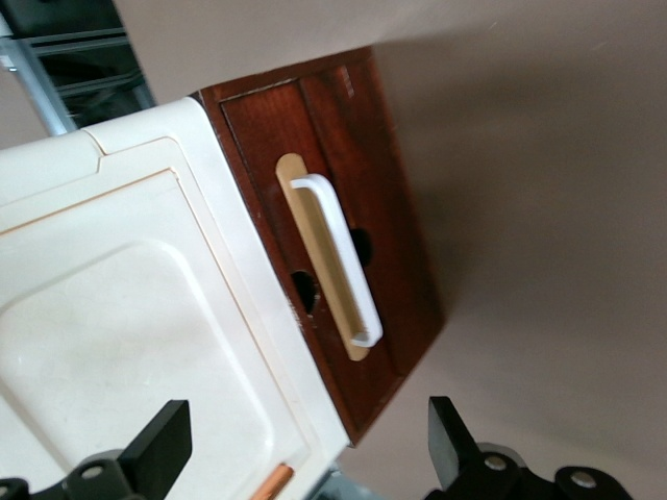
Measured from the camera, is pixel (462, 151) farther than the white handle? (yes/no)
Yes
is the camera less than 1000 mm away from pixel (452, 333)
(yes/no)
Yes
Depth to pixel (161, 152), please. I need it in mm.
256 mm
